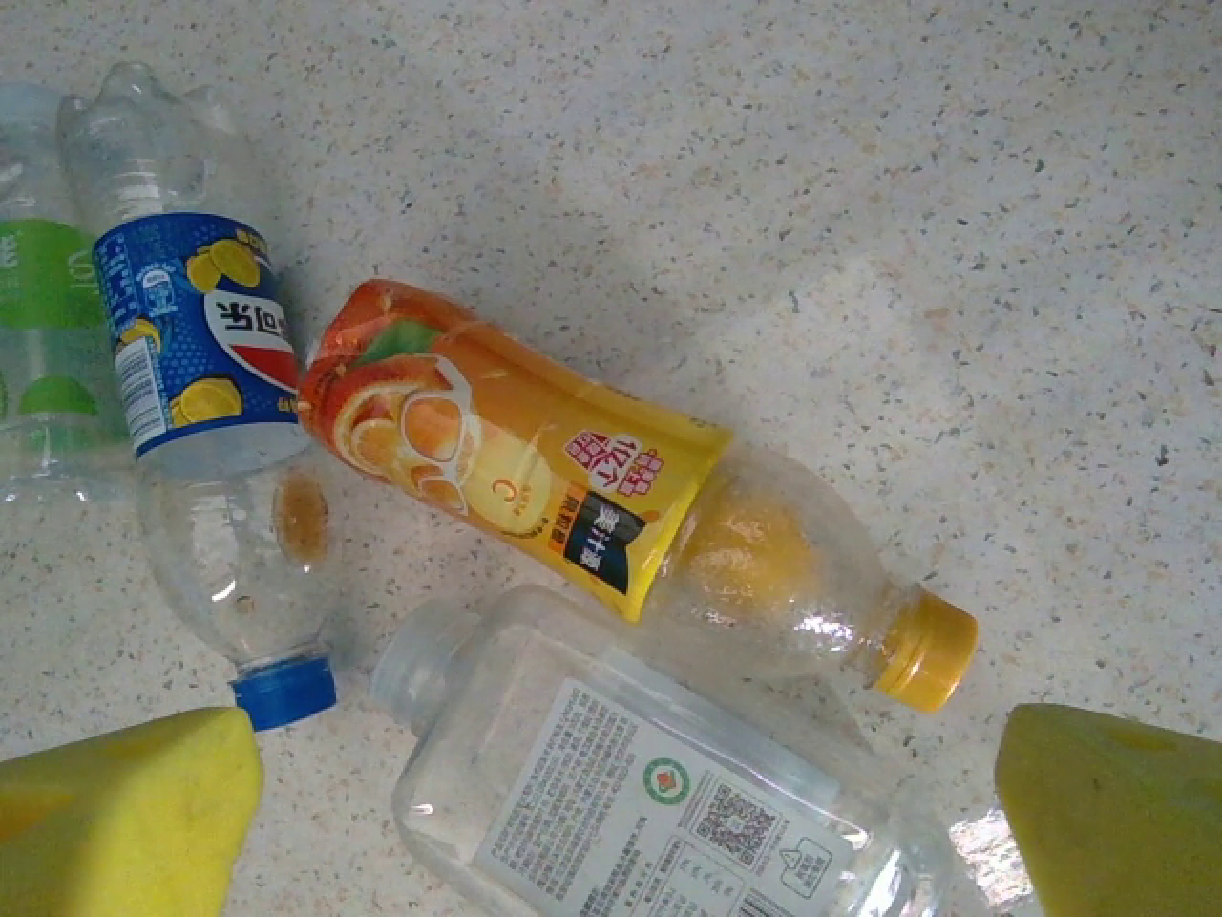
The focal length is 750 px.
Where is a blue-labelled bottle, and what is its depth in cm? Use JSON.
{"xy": [172, 195], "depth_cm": 25.3}
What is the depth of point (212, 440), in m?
0.238
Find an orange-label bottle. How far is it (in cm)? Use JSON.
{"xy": [583, 472], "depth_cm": 20.0}
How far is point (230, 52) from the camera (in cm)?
31.5
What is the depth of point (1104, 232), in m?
0.229
